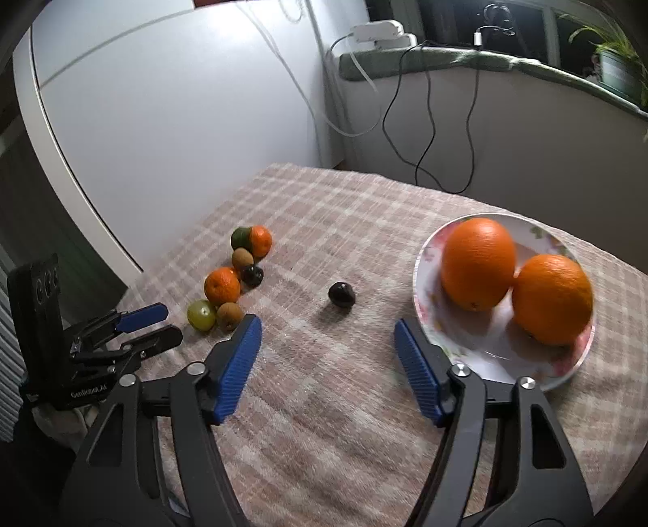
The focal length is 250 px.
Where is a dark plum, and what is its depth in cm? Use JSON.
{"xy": [341, 295], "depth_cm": 21.2}
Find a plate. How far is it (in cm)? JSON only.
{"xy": [429, 260], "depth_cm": 20.0}
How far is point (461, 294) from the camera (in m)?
0.160
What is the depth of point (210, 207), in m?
0.451
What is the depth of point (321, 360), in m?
0.189
